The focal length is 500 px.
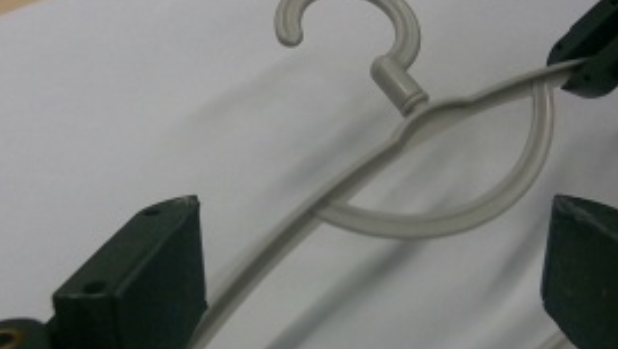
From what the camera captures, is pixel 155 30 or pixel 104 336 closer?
pixel 104 336

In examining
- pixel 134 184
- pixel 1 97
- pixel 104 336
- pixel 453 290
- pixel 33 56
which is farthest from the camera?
pixel 33 56

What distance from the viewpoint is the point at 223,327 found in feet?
0.673

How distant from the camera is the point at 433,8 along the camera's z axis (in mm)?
391

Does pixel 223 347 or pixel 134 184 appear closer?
pixel 223 347

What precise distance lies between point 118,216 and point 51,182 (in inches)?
1.73

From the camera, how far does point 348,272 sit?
0.225 m

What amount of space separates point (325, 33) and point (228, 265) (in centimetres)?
20.5

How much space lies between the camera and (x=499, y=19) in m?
0.380

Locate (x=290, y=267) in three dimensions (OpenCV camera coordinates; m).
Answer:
(-0.008, 0.042, 0.226)

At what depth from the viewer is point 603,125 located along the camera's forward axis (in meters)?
0.300

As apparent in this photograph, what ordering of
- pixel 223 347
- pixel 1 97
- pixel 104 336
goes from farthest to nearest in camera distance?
pixel 1 97
pixel 223 347
pixel 104 336

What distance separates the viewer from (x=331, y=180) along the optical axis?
0.829 ft

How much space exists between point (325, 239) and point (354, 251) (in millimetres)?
15

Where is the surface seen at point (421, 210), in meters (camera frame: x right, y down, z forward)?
(0.058, 0.018, 0.252)

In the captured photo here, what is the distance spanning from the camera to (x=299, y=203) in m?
0.253

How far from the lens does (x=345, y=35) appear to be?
0.363m

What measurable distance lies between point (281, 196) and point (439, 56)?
0.169 m

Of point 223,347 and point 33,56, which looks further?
point 33,56

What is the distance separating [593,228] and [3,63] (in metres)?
0.355

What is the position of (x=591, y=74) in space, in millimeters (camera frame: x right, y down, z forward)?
(123, -43, 211)

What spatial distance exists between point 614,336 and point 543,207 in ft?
0.628

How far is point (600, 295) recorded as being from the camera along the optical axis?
82 millimetres
